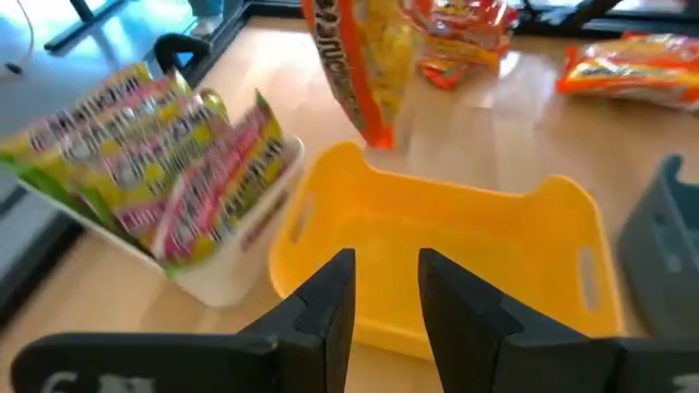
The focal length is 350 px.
Along the optical axis, point (423, 129) is offset behind point (564, 233) by 5.7 inches.
Relative to the camera, point (383, 362) sits at a depth of 9.9 inches.
Comparing point (670, 85) and point (131, 23), the more distant object is point (131, 23).
The depth of point (525, 92) is 17.6 inches.
Seen from the camera, point (489, 75) lies at a depth of 18.6 inches.
